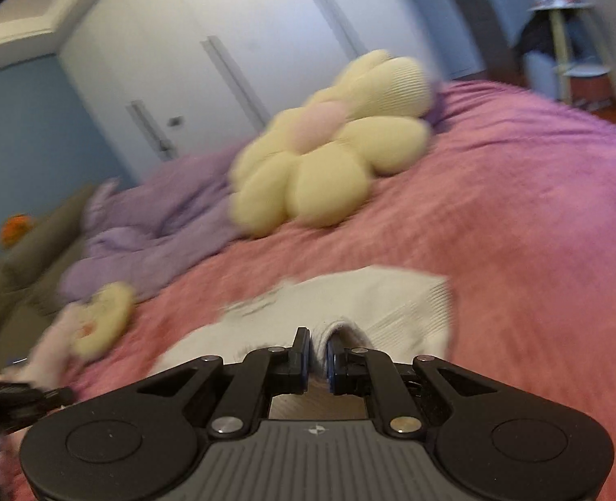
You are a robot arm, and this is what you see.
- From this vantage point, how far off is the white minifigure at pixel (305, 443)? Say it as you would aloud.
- No white minifigure in this image
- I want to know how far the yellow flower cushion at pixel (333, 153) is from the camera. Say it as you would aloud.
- Fifty-six centimetres
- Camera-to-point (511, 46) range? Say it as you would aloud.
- One hundred eighty-seven centimetres
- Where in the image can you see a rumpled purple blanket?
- (151, 234)
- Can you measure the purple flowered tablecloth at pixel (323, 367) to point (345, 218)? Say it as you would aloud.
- No purple flowered tablecloth visible
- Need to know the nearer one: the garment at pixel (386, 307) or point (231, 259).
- The garment at pixel (386, 307)
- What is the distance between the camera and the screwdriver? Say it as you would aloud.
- Not found
